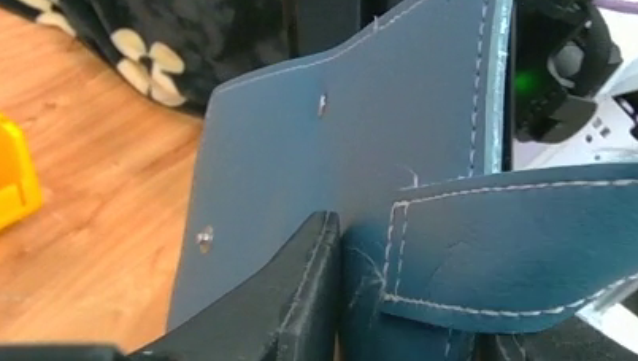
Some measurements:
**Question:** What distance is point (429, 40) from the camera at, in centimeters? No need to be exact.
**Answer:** Maybe 12 cm.

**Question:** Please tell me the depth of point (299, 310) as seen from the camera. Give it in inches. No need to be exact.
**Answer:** It's roughly 4 in from the lens.

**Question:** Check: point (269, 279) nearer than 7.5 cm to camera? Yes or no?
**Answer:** No

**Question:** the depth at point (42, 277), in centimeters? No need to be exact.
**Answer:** 59 cm.

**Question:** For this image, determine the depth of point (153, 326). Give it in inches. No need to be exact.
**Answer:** Somewhere near 24 in.

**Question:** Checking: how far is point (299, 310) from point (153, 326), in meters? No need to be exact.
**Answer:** I get 0.53 m.

